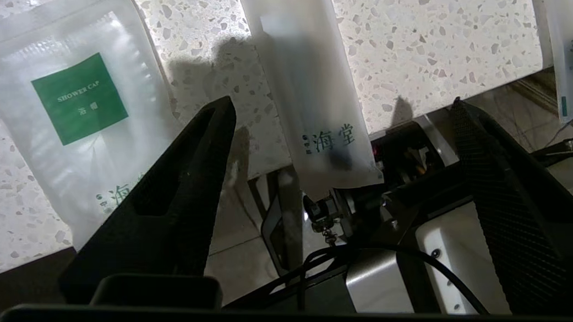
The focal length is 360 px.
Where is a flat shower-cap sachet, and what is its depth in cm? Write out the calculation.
Pixel: (78, 102)
Opposite edges: (16, 146), (156, 60)
Apparent size = √((156 - 16)² + (146 - 60)²) = 164 px
Physical size ≈ 6.5 cm
Depth = focal length × physical size / apparent size = 360 × 6.5 / 164 = 14.3 cm
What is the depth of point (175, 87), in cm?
15.7
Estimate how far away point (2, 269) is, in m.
0.15
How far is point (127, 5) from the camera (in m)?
0.14
